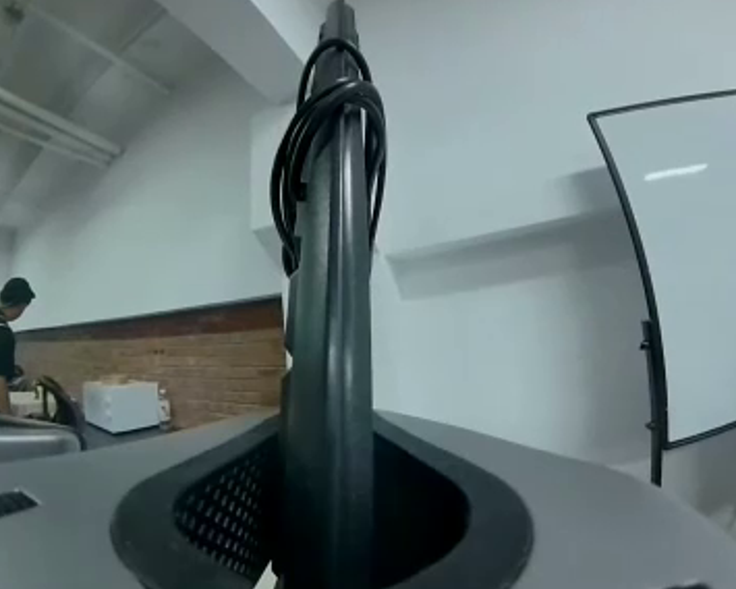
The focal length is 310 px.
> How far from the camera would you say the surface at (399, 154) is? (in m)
about 1.040 m
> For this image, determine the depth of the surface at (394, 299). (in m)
about 1.079 m
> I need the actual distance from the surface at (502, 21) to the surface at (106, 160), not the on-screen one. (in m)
about 2.878 m
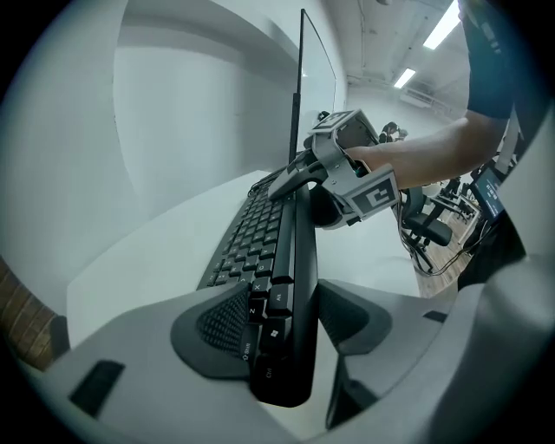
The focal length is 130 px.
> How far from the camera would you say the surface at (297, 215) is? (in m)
about 0.133 m
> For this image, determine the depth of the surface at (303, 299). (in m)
about 0.084 m
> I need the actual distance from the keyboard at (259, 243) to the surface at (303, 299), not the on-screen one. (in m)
about 0.066 m
